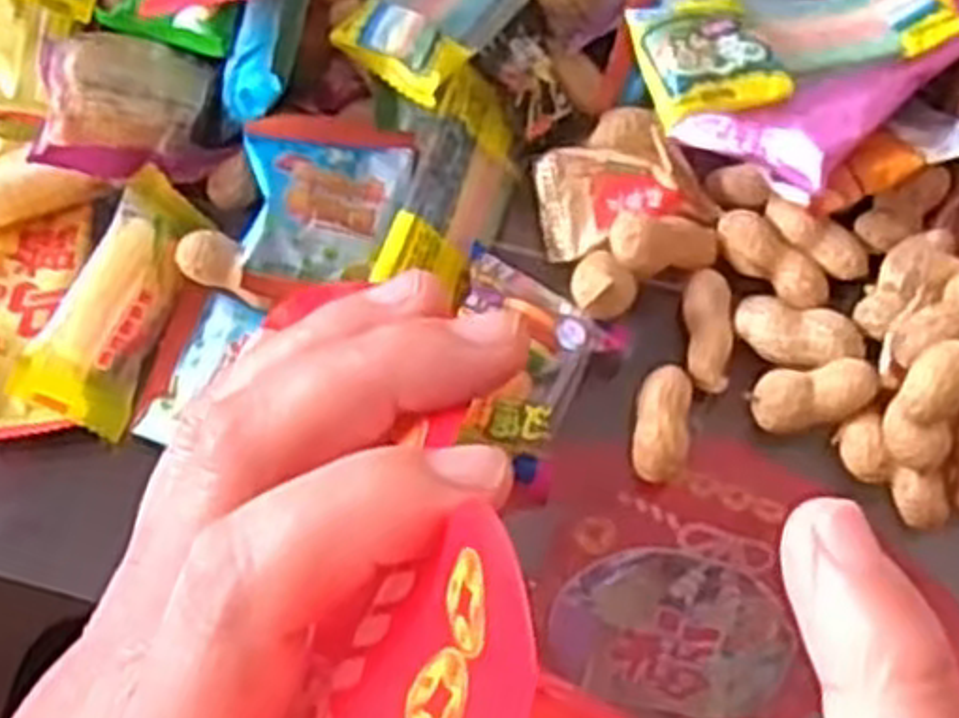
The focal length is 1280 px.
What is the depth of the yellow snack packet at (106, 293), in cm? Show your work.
Endpoints: (179, 191), (60, 416)
Actual size ~ 7.2 cm
Size in the image = sqrt((179 - 60)**2 + (416 - 191)**2) = 255 px
Distance = focal length * actual size / size in the image = 1280 * 7.2 / 255 = 36.1 cm
